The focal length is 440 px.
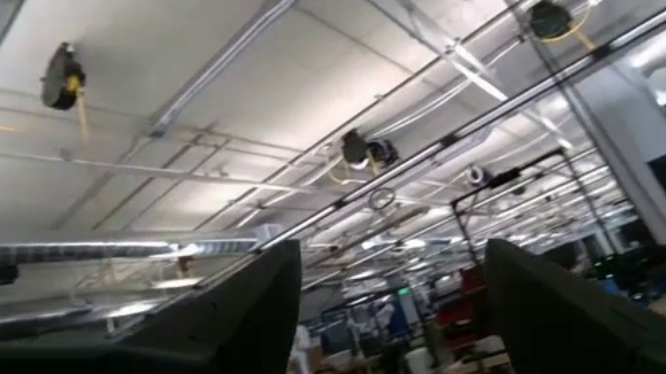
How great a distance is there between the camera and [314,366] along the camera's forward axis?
3.538m

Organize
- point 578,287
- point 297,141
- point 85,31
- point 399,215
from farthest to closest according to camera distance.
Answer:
point 399,215
point 297,141
point 85,31
point 578,287

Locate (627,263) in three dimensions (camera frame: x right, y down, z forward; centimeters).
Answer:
(154.5, 40.1, 220.2)

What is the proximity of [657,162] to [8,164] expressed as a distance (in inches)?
156.20

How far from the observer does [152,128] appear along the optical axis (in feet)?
10.568

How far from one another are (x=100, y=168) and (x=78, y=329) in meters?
2.325

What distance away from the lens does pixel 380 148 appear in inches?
181.53

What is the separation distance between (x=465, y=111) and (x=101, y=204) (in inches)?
140.07

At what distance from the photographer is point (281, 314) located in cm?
8.5

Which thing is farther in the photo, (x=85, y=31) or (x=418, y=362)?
(x=418, y=362)

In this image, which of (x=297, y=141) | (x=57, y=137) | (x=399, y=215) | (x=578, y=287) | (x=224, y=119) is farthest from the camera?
(x=399, y=215)

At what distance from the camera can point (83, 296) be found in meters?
4.545

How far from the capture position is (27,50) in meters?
2.356

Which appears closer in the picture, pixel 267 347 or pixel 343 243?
pixel 267 347

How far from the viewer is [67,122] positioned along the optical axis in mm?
2900

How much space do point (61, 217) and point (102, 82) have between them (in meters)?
1.718

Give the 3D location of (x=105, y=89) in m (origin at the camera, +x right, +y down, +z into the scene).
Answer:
(-1.439, -0.622, 2.789)

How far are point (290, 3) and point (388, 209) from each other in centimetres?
279.4

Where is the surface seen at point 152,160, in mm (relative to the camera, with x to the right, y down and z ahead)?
(-1484, -222, 3632)

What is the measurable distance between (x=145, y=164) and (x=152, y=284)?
1.863 meters

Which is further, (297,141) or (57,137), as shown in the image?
(297,141)

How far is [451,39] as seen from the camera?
3049 mm

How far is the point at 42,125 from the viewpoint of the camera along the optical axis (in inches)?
111.50
